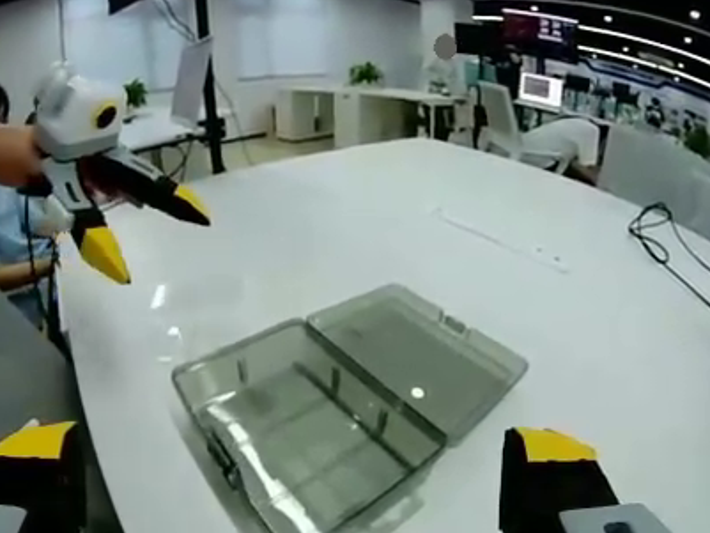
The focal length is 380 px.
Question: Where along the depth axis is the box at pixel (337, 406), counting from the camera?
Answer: 28 cm

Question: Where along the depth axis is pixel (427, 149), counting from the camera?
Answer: 112 cm

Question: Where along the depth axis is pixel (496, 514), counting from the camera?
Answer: 20 cm

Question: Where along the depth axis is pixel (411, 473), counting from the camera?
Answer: 18 cm

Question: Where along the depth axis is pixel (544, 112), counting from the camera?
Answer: 237 cm

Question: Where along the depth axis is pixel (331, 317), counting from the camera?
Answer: 33 cm

